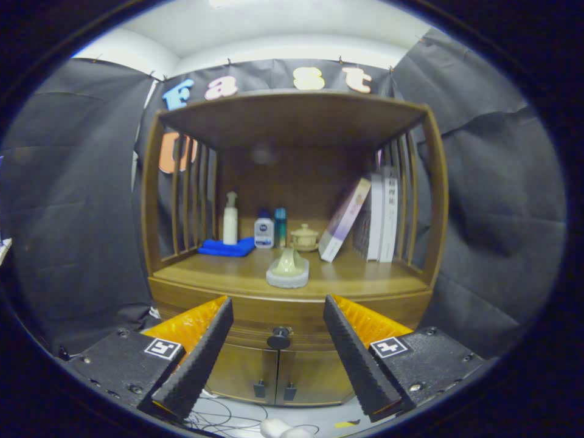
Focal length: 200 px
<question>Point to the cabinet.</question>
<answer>x=286, y=306</answer>
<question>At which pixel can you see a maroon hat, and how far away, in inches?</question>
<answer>I don't see any maroon hat in this image.</answer>
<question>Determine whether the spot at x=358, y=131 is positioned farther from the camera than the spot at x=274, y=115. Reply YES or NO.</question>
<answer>YES</answer>
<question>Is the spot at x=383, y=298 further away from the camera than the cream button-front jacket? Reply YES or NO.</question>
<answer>I don't see any cream button-front jacket in this image.</answer>
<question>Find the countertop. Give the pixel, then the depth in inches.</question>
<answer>x=371, y=277, 13.9 inches</answer>
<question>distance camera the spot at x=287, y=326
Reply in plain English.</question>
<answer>Estimated at 11.1 inches.</answer>
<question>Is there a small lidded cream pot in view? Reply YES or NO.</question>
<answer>YES</answer>
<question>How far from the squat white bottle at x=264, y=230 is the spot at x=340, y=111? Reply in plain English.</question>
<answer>16.9 inches</answer>
